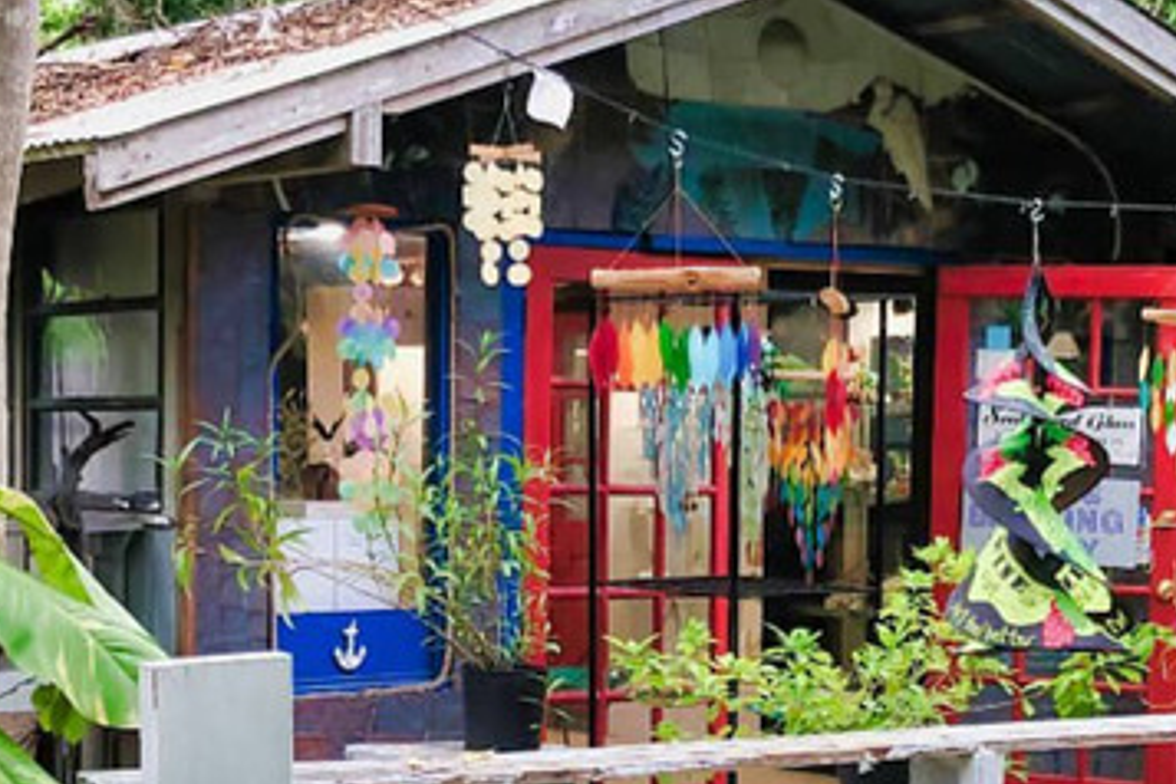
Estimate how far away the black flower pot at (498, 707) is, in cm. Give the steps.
Edges: (503, 665), (503, 752)
Physical size ~ 25.6 cm
Size in the image = 752 - 665 = 87 px
Focal length ~ 2190 px
Distance = focal length * physical size / size in the image = 2190 * 25.6 / 87 = 644.4 cm
